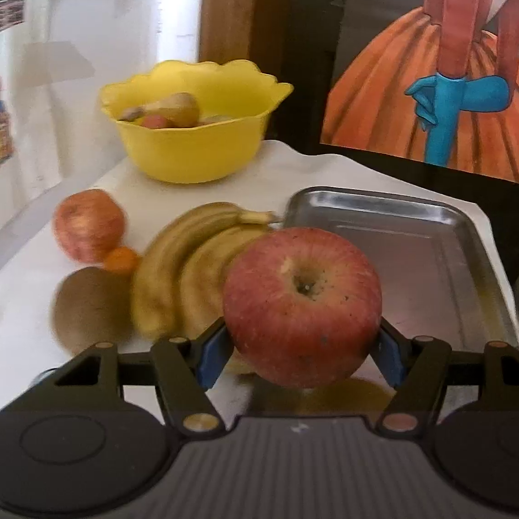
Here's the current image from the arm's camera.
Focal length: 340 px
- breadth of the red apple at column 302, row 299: 5.8 cm
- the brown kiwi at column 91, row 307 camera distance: 17.7 cm
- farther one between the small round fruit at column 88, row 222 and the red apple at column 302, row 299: The small round fruit
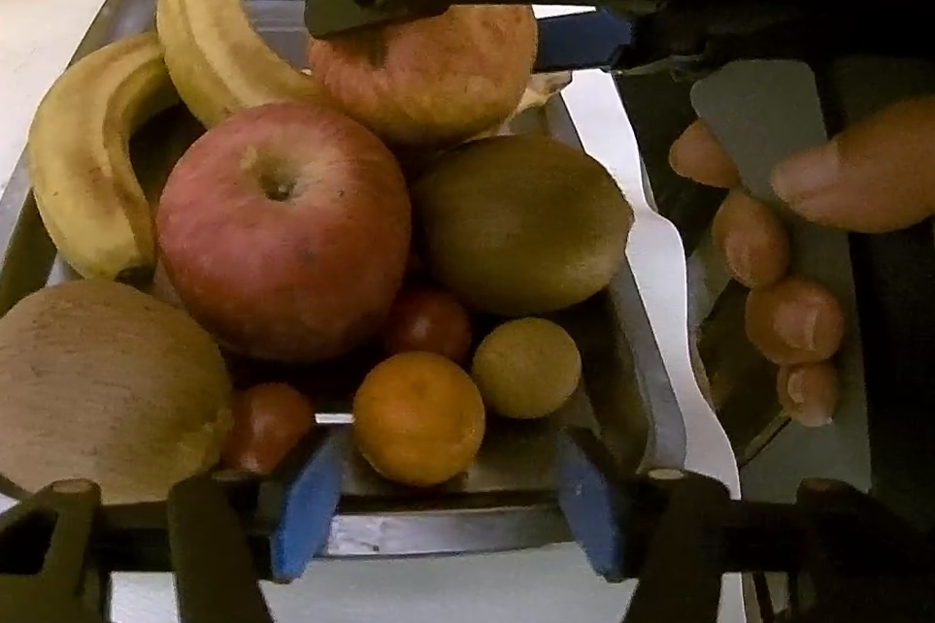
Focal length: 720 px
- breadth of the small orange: 3.2 cm
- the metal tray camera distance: 17.3 cm
